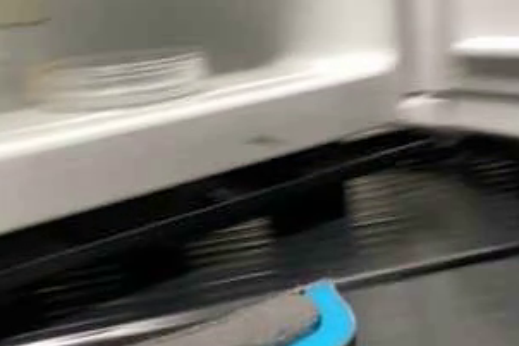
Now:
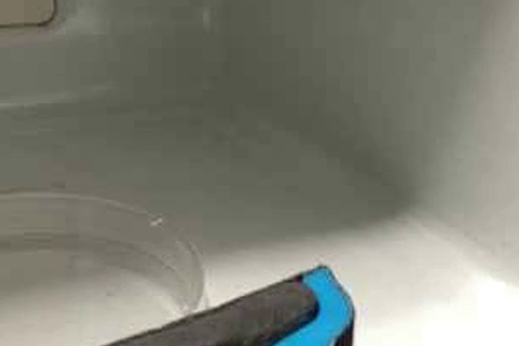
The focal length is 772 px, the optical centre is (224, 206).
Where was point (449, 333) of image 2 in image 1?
[296, 70]
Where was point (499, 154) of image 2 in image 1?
[304, 1]
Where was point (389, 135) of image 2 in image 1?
[254, 23]
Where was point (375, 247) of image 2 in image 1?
[258, 66]
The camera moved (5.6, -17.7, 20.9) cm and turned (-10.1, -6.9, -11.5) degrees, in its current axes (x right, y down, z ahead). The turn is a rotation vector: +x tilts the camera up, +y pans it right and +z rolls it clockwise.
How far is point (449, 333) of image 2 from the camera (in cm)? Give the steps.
Same point in image 1: (296, 70)
Lens distortion: small
With the camera's turn undone = (296, 70) rotated by (10.1, 6.9, 11.5) degrees = (439, -52)
Disparity in y = -52 - 333 = -385 px
Pixels from centre = -52 - 206 = -258 px
Depth = (focal length * move down - pixels from centre * move ahead) / disparity = (772 * (-17.7) - (-258) * 20.9) / (-385) = (-13664.4 - (-5392.2)) / (-385) = -8272.2 / (-385) = 21.5 cm
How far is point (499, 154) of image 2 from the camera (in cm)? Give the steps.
Same point in image 1: (304, 1)
Lens distortion: small
With the camera's turn undone = (304, 1) rotated by (10.1, 6.9, 11.5) degrees = (465, -127)
Disparity in y = -127 - 154 = -281 px
Pixels from centre = -127 - 206 = -333 px
Depth = (focal length * move down - pixels from centre * move ahead) / disparity = (772 * (-17.7) - (-333) * 20.9) / (-281) = (-13664.4 - (-6959.7)) / (-281) = -6704.7 / (-281) = 23.9 cm
